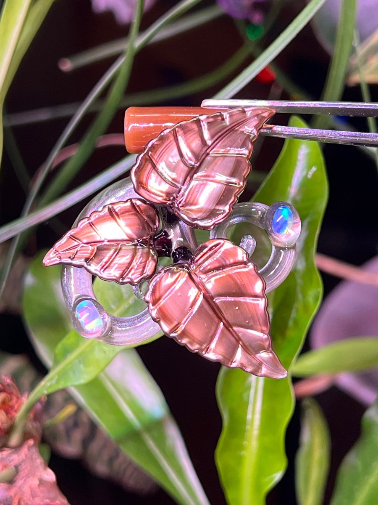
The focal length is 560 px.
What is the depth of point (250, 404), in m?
0.11
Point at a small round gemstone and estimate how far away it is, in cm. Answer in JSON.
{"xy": [89, 316], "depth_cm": 8.1}
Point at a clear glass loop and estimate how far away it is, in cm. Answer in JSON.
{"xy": [87, 298], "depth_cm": 8.3}
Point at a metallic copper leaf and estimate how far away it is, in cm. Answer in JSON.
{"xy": [200, 165], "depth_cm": 7.6}
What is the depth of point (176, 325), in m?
0.07
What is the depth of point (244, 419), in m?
0.11
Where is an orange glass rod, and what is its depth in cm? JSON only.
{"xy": [154, 123], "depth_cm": 8.4}
